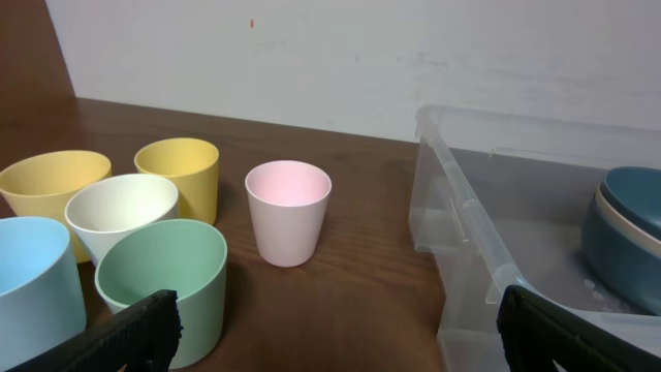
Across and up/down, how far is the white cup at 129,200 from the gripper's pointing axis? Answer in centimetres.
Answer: The in-plane displacement from the gripper axis to the white cup at 129,200 amounts to 17.8 centimetres left and 6.7 centimetres down.
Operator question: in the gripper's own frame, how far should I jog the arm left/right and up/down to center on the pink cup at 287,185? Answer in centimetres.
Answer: In gripper coordinates, pointing the fingers straight at the pink cup at 287,185 calls for a shift of 4.6 centimetres left and 7.7 centimetres down.
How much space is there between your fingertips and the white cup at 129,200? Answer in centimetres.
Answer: 26.5 centimetres in a straight line.
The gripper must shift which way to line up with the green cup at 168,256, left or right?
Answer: From what I can see, left.
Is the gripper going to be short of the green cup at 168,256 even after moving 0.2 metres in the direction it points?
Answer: No
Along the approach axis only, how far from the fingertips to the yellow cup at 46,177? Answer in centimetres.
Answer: 20.7 centimetres in the pointing direction.
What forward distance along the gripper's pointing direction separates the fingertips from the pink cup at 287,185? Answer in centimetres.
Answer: 23.7 centimetres along the approach axis.
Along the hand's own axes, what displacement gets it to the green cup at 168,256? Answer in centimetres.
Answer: Go 12.4 centimetres left, 8.7 centimetres down and 13.3 centimetres forward.
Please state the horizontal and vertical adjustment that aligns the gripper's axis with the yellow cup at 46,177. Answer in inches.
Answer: Move 10.4 inches left and 2.1 inches down.
